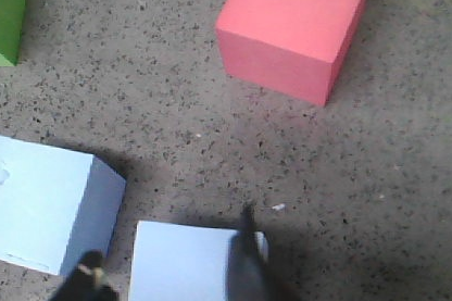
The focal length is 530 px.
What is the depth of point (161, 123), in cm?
32.2
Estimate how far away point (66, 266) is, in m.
0.26
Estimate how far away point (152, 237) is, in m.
0.24
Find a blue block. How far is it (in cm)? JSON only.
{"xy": [41, 204], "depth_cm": 26.1}
